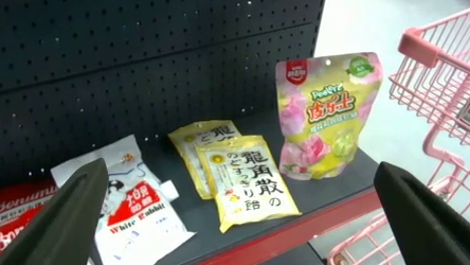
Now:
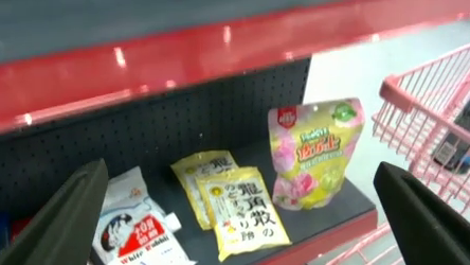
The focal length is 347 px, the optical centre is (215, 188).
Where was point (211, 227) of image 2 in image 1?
[211, 196]
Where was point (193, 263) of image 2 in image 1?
[191, 234]
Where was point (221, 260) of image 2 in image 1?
[223, 231]
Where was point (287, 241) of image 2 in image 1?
[296, 211]
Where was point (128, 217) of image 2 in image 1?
[120, 184]
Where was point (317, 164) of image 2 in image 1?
[329, 127]
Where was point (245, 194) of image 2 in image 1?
[249, 162]
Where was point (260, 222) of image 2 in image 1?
[266, 190]
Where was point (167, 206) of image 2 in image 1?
[163, 174]
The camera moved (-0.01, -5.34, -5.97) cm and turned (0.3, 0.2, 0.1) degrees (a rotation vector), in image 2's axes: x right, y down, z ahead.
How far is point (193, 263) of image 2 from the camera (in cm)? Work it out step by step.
Match in image 1: (191, 234)
Lens distortion: small
Without the rotation = (191, 234) rotated by (-0.3, -0.2, -0.1) degrees = (190, 236)
Disparity in y = 236 - 263 = -27 px
Pixels from centre = 236 - 188 = 48 px
Depth = (focal length * move down - pixels from centre * move ahead) / disparity = (347 * (-5.34) - 48 * (-5.97)) / (-27) = (-1852.98 - (-286.56)) / (-27) = -1566.42 / (-27) = 58.0 cm
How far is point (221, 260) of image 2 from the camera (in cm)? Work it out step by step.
Match in image 1: (223, 231)
Lens distortion: small
Without the rotation = (223, 231) rotated by (-0.3, -0.2, -0.1) degrees = (222, 233)
Disparity in y = 233 - 260 = -27 px
Pixels from centre = 233 - 188 = 45 px
Depth = (focal length * move down - pixels from centre * move ahead) / disparity = (347 * (-5.34) - 45 * (-5.97)) / (-27) = (-1852.98 - (-268.65)) / (-27) = -1584.33 / (-27) = 58.7 cm
